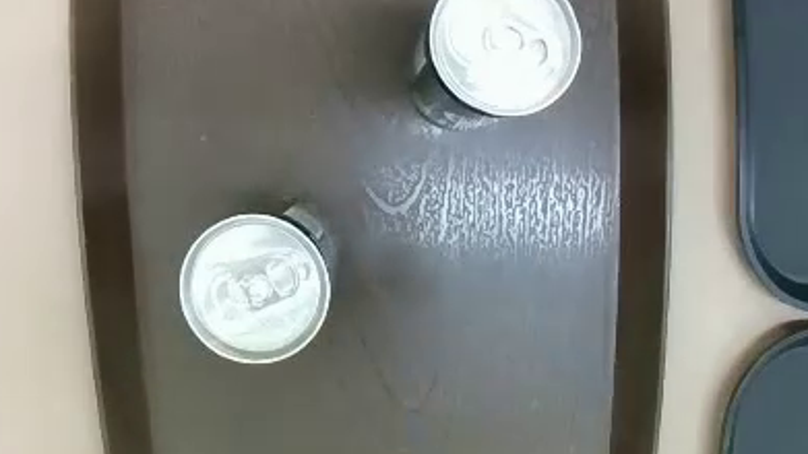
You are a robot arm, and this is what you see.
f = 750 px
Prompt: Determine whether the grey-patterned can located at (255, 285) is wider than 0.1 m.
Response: No.

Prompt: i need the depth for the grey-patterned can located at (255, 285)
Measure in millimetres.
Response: About 252 mm from the camera.

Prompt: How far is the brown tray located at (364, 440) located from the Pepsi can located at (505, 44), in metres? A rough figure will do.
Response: Approximately 0.23 m.

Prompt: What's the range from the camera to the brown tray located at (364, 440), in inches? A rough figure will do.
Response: Estimated at 15 in.

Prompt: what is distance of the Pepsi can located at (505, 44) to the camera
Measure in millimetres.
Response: 236 mm.

